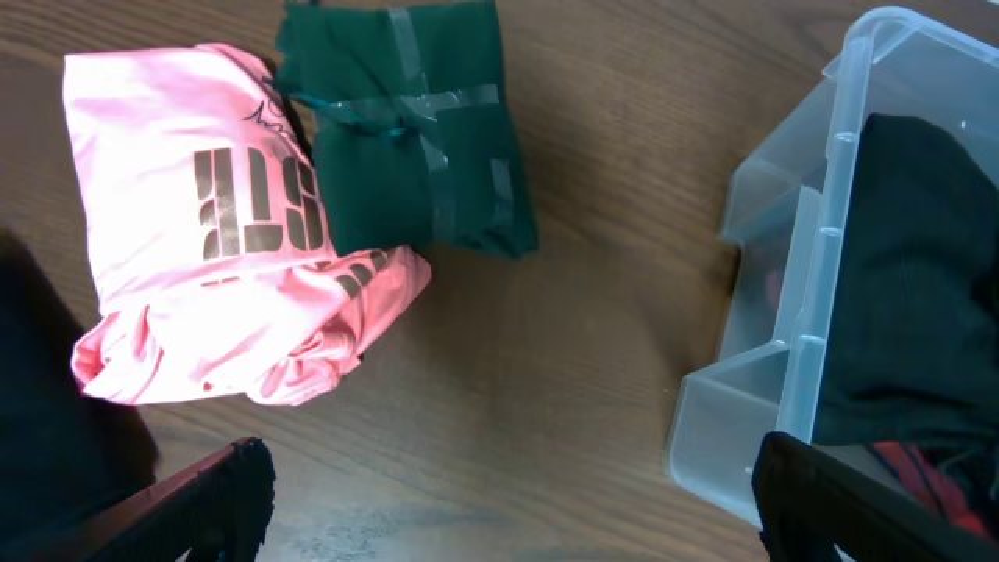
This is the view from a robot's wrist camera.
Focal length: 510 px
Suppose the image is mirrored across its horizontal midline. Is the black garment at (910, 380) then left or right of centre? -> Right
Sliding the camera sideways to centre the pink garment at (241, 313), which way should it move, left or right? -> Left
